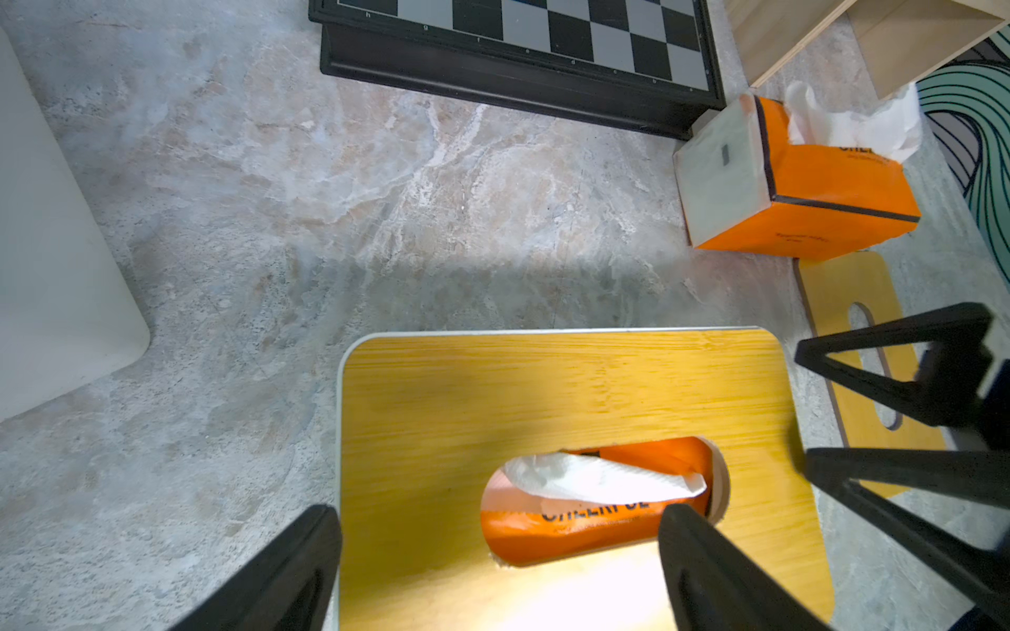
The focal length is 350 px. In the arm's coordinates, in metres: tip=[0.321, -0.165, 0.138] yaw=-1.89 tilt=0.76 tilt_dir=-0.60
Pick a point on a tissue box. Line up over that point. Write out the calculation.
Tissue box: at (491, 392)
Where the gripper would land: (469, 489)
Offset right in the image ≈ 0.008 m
Offset up in the image ≈ 0.035 m
Image right, in the arm's axes = (cos(yaw), sin(yaw)) = (cos(-1.89), sin(-1.89)) = (-0.314, -0.949)
Image up, in the arm's axes = (-sin(yaw), cos(yaw)) = (0.949, -0.314)
Move = offset right × image right + offset up × image up = 0.008 × (-0.314, -0.949) + 0.035 × (0.949, -0.314) = (0.031, -0.019) m
Target = tip + move = (0.321, -0.165) + (0.031, -0.019) = (0.352, -0.184) m
Distance to move = √(0.031² + (-0.019)²) = 0.036 m
Already lined up (within 0.02 m)? 0.036 ≥ 0.02, so no
